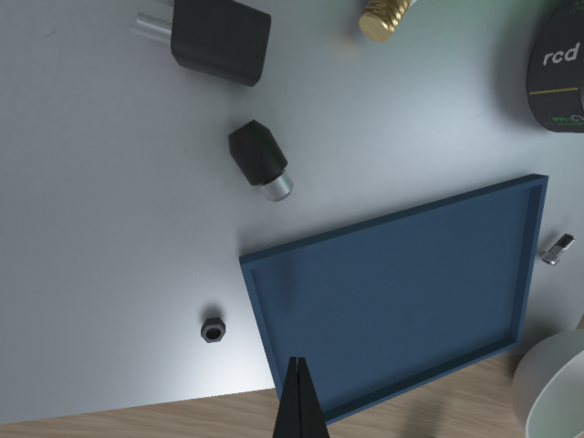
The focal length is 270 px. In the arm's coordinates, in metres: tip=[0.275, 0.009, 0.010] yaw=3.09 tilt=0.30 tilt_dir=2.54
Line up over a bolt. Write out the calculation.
Bolt: at (557, 250)
Going straight down, the gripper lands at: (288, 341)
Gap right in the picture ≈ 0.221 m
Gap up in the picture ≈ 0.054 m
Picture right, in the arm's axes = (cos(yaw), sin(yaw)) = (cos(3.09), sin(3.09)) = (-0.999, 0.052)
Picture up, in the arm's axes = (-sin(yaw), cos(yaw)) = (-0.052, -0.999)
Move = gap right × picture right + gap up × picture up = 0.221 × (-0.999, 0.052) + 0.054 × (-0.052, -0.999) = (-0.224, -0.042) m
Goal = tip + move = (0.275, 0.009) + (-0.224, -0.042) = (0.051, -0.033) m
Distance to move = √((-0.224)² + (-0.042)²) = 0.228 m
Lined up before the move (within 0.02 m)? 0.228 ≥ 0.02, so no
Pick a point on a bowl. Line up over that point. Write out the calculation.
Bowl: at (559, 396)
Going straight down, the gripper lands at: (288, 341)
Gap right in the picture ≈ 0.304 m
Gap up in the picture ≈ -0.121 m
Picture right, in the arm's axes = (cos(yaw), sin(yaw)) = (cos(3.09), sin(3.09)) = (-0.999, 0.052)
Picture up, in the arm's axes = (-sin(yaw), cos(yaw)) = (-0.052, -0.999)
Move = gap right × picture right + gap up × picture up = 0.304 × (-0.999, 0.052) + (-0.121) × (-0.052, -0.999) = (-0.297, 0.137) m
Goal = tip + move = (0.275, 0.009) + (-0.297, 0.137) = (-0.022, 0.146) m
Distance to move = √((-0.297)² + 0.137²) = 0.327 m
Lined up before the move (within 0.02 m)? 0.327 ≥ 0.02, so no
